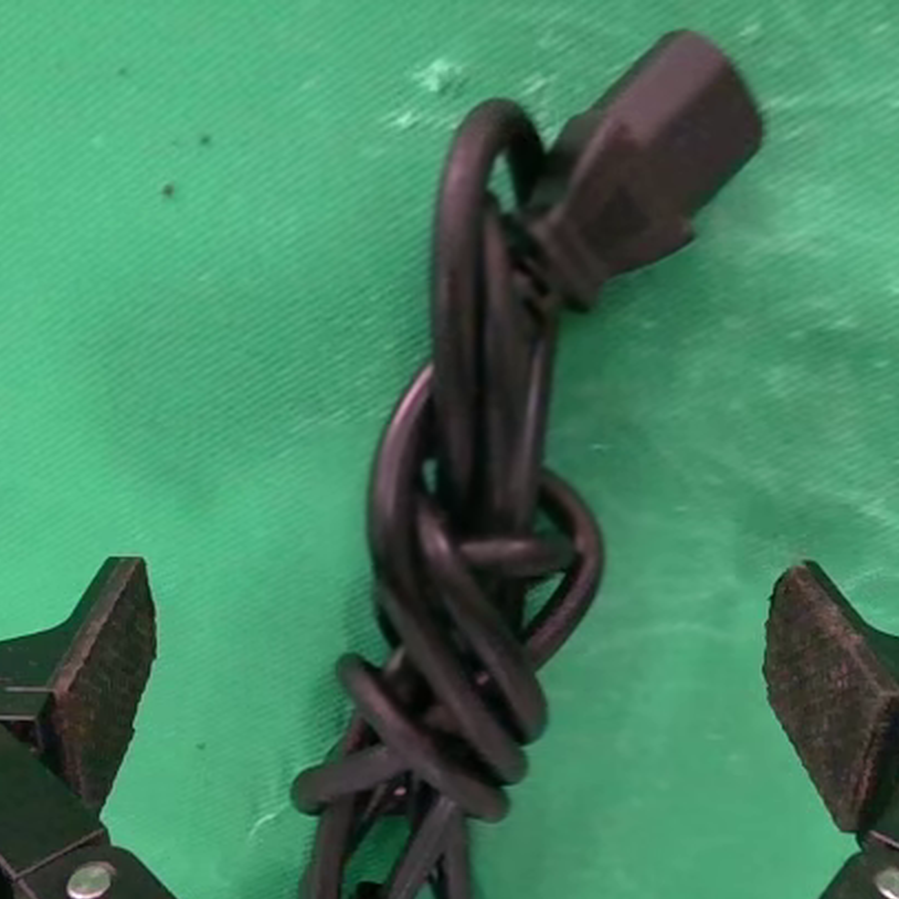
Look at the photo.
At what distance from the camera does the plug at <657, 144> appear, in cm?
13.8 centimetres
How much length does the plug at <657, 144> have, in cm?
3.9 centimetres
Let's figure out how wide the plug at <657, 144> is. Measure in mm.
25 millimetres
